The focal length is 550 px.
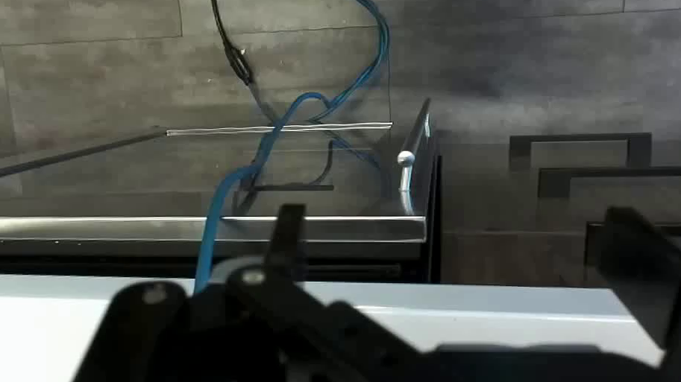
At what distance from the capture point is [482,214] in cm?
54.6

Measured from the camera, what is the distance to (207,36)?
0.966 meters

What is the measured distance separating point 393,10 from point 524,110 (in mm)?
270

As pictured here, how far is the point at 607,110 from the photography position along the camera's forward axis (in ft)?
2.798

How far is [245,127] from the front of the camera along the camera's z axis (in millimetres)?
940

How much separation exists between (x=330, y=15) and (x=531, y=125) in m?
0.379

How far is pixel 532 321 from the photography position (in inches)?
11.56

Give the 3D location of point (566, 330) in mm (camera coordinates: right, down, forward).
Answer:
(120, 75, 293)

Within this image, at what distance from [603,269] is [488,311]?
146 mm

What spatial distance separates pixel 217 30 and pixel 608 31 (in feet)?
2.115

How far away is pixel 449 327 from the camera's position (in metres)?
0.304

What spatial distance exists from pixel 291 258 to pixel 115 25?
39.67 inches

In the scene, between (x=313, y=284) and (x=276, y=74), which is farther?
(x=276, y=74)

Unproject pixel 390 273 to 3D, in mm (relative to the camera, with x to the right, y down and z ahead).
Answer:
(32, 53, 356)

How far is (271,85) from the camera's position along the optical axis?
960 mm

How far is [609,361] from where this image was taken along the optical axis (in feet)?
0.309

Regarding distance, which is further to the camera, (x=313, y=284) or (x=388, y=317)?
(x=313, y=284)

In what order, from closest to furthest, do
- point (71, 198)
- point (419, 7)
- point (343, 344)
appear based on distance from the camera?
point (343, 344)
point (71, 198)
point (419, 7)

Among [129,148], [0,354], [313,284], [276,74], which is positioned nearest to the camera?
[313,284]

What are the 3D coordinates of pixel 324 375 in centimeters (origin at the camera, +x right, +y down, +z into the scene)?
(-0.3, 3.0, 8.9)

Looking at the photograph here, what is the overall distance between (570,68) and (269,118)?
509 millimetres

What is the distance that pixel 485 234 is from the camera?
481 millimetres

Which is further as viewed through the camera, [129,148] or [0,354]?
[129,148]
